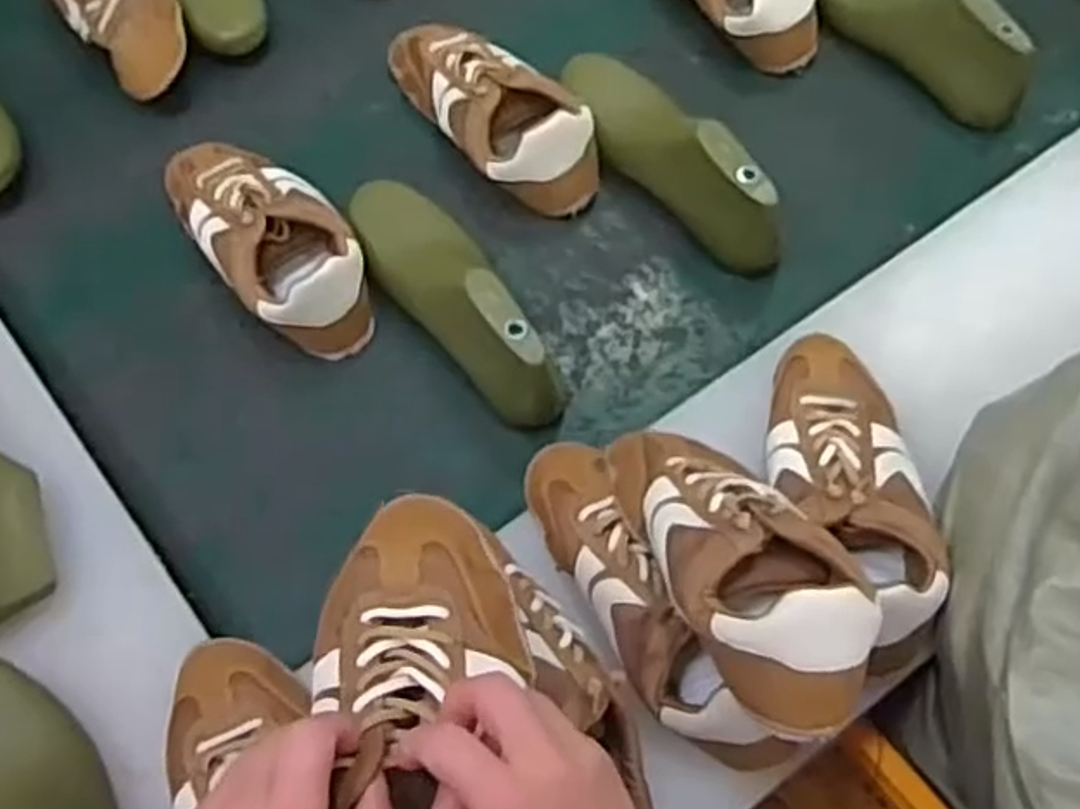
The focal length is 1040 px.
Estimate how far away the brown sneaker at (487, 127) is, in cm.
90.4
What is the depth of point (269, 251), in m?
0.80
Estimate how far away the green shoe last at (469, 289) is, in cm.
80.3
